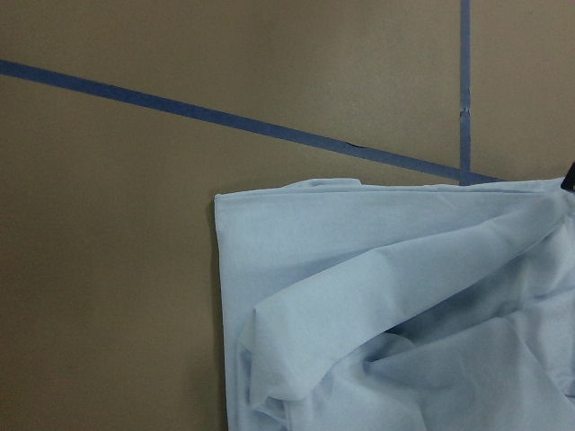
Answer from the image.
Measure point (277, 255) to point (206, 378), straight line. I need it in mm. 89 mm
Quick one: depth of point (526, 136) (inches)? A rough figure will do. 14 in
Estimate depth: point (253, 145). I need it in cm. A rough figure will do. 30 cm
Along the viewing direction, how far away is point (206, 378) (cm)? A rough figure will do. 26 cm
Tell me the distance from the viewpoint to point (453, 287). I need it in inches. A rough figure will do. 12 in
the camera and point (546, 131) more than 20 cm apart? yes
